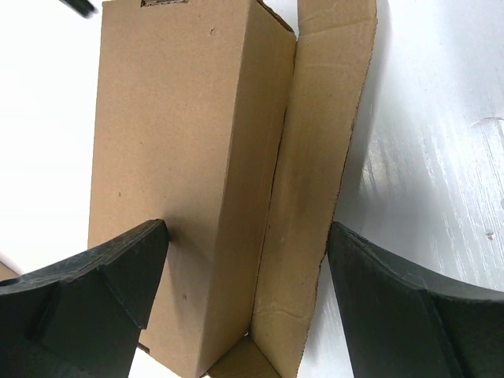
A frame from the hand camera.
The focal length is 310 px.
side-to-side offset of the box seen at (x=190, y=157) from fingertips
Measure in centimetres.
Best guess: 2.3 cm to the left.
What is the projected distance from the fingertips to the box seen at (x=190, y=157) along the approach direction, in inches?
0.6 in in the pointing direction.
